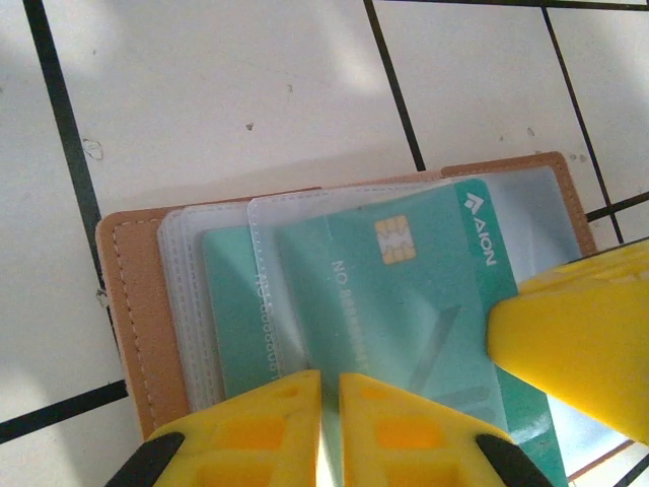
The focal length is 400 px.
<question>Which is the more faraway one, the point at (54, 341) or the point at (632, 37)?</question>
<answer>The point at (632, 37), it's more distant.</answer>
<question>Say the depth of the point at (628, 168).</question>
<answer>Depth: 191 mm.</answer>
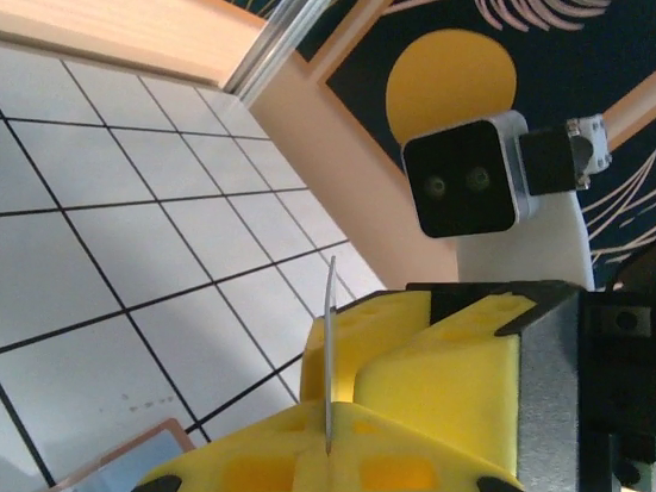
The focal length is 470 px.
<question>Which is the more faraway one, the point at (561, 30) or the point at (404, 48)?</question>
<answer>The point at (404, 48), it's more distant.</answer>
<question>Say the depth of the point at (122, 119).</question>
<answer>Depth: 497 mm.</answer>
